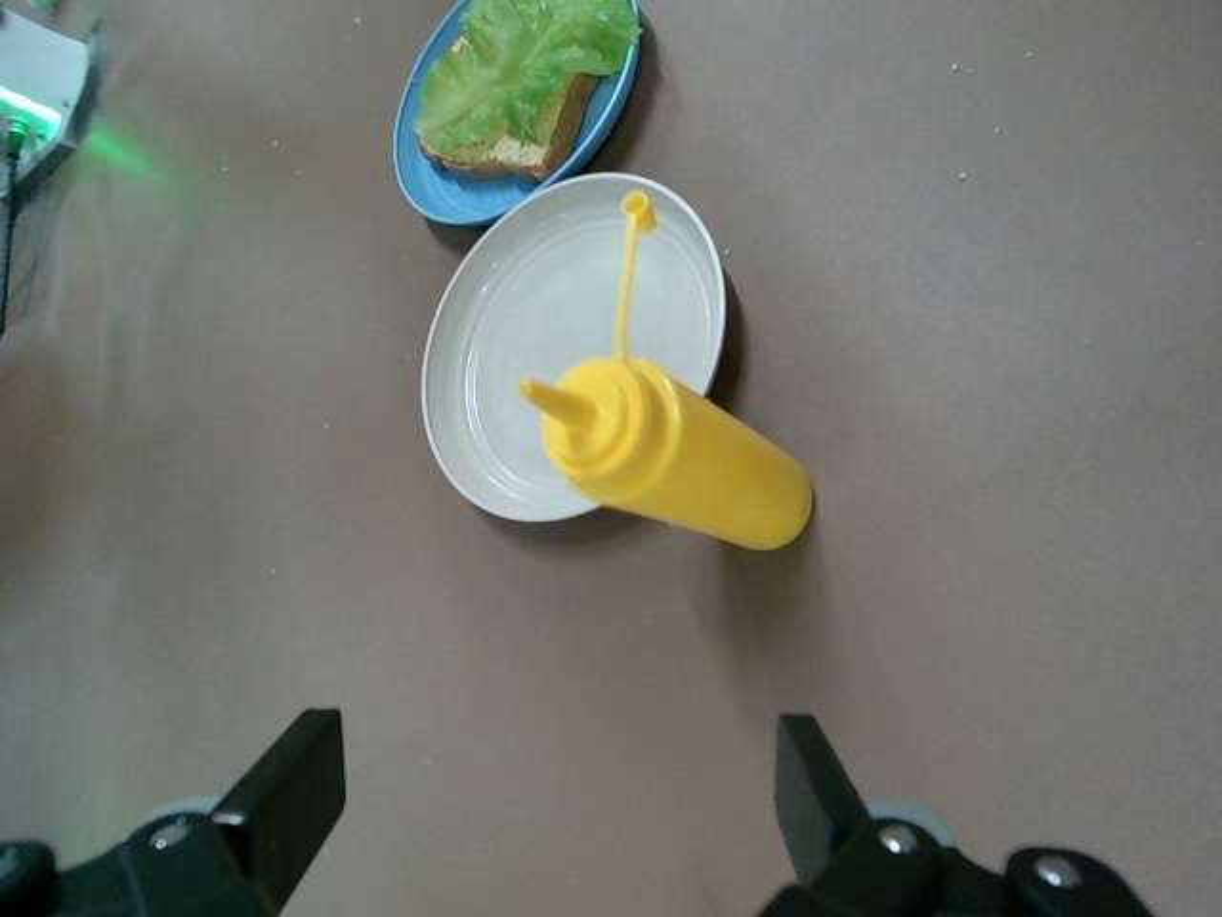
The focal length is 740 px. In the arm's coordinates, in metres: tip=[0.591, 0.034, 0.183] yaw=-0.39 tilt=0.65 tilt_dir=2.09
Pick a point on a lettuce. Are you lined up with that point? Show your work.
Lettuce: pixel (485, 86)
Where the gripper would land, going straight down: (810, 690)
Offset right in the picture ≈ -0.171 m
Offset up in the picture ≈ 0.375 m
Picture right, in the arm's axes = (cos(yaw), sin(yaw)) = (cos(-0.39), sin(-0.39)) = (0.925, -0.380)
Picture up, in the arm's axes = (-sin(yaw), cos(yaw)) = (0.380, 0.925)
Move = offset right × picture right + offset up × picture up = -0.171 × (0.925, -0.380) + 0.375 × (0.380, 0.925) = (-0.016, 0.412) m
Target = tip + move = (0.591, 0.034) + (-0.016, 0.412) = (0.575, 0.446) m
Length of the move = √((-0.016)² + 0.412²) = 0.412 m
Lined up (within 0.02 m)? 0.412 ≥ 0.02, so no
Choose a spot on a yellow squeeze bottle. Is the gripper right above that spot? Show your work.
Yellow squeeze bottle: pixel (646, 447)
Where the gripper would land, going straight down: (810, 690)
Offset right in the picture ≈ -0.001 m
Offset up in the picture ≈ 0.075 m
Picture right, in the arm's axes = (cos(yaw), sin(yaw)) = (cos(-0.39), sin(-0.39)) = (0.925, -0.380)
Picture up, in the arm's axes = (-sin(yaw), cos(yaw)) = (0.380, 0.925)
Move = offset right × picture right + offset up × picture up = -0.001 × (0.925, -0.380) + 0.075 × (0.380, 0.925) = (0.028, 0.070) m
Target = tip + move = (0.591, 0.034) + (0.028, 0.070) = (0.619, 0.104) m
Length of the move = √(0.028² + 0.070²) = 0.075 m
Lined up (within 0.02 m)? 0.075 ≥ 0.02, so no
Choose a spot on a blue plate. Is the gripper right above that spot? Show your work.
Blue plate: pixel (447, 199)
Where the gripper would land, going straight down: (810, 690)
Offset right in the picture ≈ -0.223 m
Offset up in the picture ≈ 0.322 m
Picture right, in the arm's axes = (cos(yaw), sin(yaw)) = (cos(-0.39), sin(-0.39)) = (0.925, -0.380)
Picture up, in the arm's axes = (-sin(yaw), cos(yaw)) = (0.380, 0.925)
Move = offset right × picture right + offset up × picture up = -0.223 × (0.925, -0.380) + 0.322 × (0.380, 0.925) = (-0.084, 0.383) m
Target = tip + move = (0.591, 0.034) + (-0.084, 0.383) = (0.507, 0.417) m
Length of the move = √((-0.084)² + 0.383²) = 0.392 m
Lined up (within 0.02 m)? 0.392 ≥ 0.02, so no
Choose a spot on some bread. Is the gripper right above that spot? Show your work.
Bread: pixel (499, 157)
Where the gripper would land, going straight down: (810, 690)
Offset right in the picture ≈ -0.167 m
Offset up in the picture ≈ 0.326 m
Picture right, in the arm's axes = (cos(yaw), sin(yaw)) = (cos(-0.39), sin(-0.39)) = (0.925, -0.380)
Picture up, in the arm's axes = (-sin(yaw), cos(yaw)) = (0.380, 0.925)
Move = offset right × picture right + offset up × picture up = -0.167 × (0.925, -0.380) + 0.326 × (0.380, 0.925) = (-0.031, 0.365) m
Target = tip + move = (0.591, 0.034) + (-0.031, 0.365) = (0.560, 0.399) m
Length of the move = √((-0.031)² + 0.365²) = 0.366 m
Lined up (within 0.02 m)? 0.366 ≥ 0.02, so no
